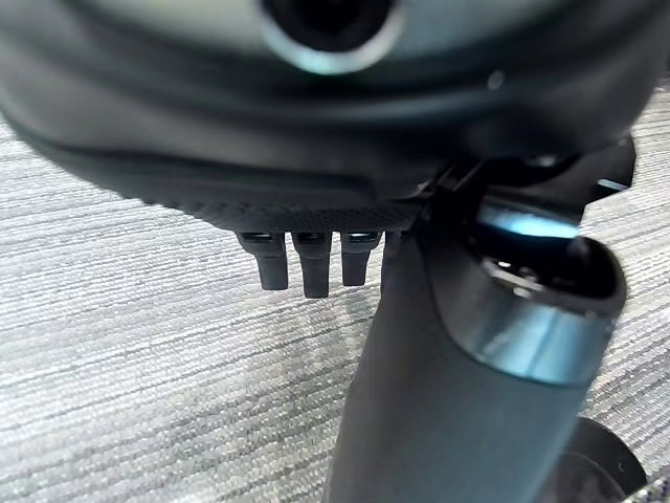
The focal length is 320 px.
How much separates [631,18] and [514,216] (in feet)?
0.10

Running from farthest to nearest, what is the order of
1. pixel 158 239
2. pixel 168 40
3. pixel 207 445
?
pixel 158 239
pixel 207 445
pixel 168 40

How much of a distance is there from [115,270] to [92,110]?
0.757 ft

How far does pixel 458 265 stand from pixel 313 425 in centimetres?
15.5

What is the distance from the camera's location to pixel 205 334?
207mm

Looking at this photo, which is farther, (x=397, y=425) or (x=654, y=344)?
(x=654, y=344)

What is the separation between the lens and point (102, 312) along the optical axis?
20.9 centimetres

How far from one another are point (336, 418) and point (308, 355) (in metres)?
0.04

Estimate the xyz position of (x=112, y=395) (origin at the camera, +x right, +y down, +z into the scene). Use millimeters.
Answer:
(-131, 72, 179)

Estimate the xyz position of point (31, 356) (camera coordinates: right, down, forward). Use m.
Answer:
(-0.184, 0.053, 0.185)

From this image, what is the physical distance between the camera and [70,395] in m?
0.18

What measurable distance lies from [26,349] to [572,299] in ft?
0.87

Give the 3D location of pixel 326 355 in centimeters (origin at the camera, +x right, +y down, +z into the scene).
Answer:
(-1.4, 5.8, 20.6)

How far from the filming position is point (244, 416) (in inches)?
7.07

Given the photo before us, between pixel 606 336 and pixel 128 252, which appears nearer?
pixel 606 336

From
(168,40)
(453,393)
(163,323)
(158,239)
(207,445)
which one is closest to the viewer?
(168,40)

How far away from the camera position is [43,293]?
0.21 meters

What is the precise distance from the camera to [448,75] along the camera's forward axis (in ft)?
0.14

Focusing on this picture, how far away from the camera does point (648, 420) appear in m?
0.22

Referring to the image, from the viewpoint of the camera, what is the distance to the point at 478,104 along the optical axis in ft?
0.15

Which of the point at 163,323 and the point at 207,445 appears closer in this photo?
the point at 207,445

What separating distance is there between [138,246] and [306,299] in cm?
13.6

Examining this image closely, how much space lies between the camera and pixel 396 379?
0.07 metres
